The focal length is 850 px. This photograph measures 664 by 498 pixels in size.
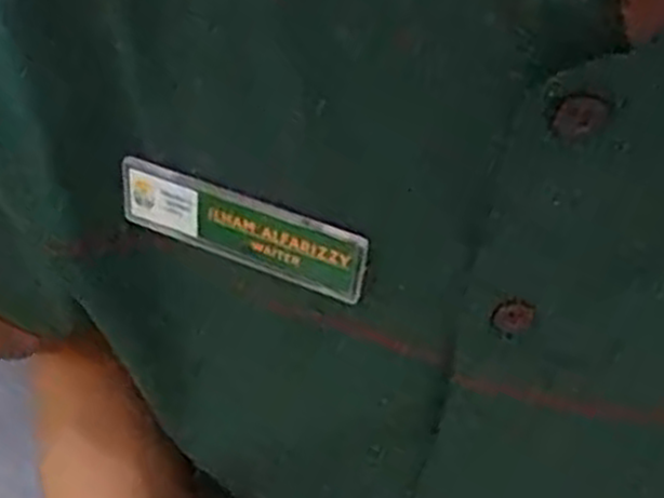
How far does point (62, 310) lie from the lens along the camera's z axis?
356 mm

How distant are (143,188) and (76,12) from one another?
0.187ft

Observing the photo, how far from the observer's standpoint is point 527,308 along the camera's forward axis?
24.5 cm

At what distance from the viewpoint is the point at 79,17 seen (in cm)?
25.4

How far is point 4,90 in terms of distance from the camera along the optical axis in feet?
0.888

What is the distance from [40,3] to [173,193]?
6.9 cm

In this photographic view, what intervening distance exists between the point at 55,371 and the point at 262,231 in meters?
0.165

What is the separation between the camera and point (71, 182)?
281mm

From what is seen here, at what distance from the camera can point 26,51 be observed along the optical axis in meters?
0.261

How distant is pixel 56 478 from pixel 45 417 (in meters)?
0.029

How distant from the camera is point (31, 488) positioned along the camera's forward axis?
1517 mm

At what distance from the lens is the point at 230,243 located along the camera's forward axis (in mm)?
272

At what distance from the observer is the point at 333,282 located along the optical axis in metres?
0.262

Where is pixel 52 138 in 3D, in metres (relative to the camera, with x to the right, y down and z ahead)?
(-0.091, -0.036, 0.275)

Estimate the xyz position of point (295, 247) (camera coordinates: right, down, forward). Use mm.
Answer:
(-11, 0, 262)

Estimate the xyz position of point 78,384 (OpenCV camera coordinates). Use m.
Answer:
(-0.114, 0.061, 0.373)
